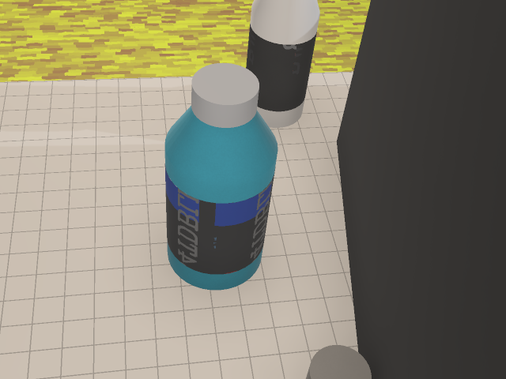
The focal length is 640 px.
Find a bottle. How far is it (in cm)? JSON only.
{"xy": [219, 180], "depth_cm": 29.1}
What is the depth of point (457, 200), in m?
0.209
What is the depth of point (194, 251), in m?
0.331
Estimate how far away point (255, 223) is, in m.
0.324
